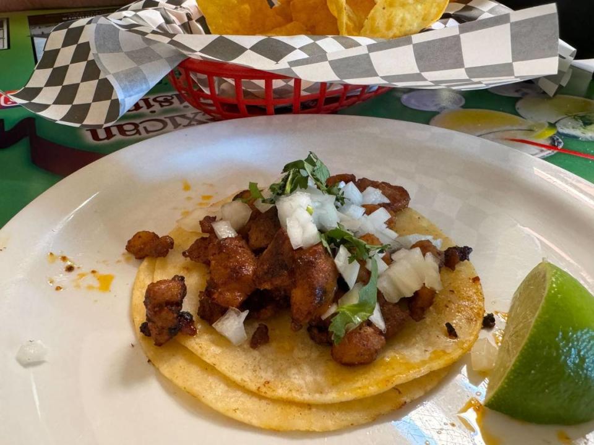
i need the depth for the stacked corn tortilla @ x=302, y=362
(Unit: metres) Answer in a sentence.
From the viewpoint of this photo, the stacked corn tortilla @ x=302, y=362 is 0.294 meters away.

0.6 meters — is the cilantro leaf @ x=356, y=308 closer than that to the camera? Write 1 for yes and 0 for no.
1

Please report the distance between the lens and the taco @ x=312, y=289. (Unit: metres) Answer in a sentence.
In camera coordinates, the taco @ x=312, y=289 has a depth of 0.288 meters.

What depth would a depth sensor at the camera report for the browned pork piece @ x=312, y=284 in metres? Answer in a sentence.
In camera coordinates, the browned pork piece @ x=312, y=284 has a depth of 0.288 meters.

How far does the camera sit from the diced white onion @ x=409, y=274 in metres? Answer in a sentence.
The diced white onion @ x=409, y=274 is at a depth of 0.308 meters.

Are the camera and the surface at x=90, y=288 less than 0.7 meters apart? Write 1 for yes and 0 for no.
1

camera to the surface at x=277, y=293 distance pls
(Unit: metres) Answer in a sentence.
The camera is separated from the surface at x=277, y=293 by 0.311 meters.

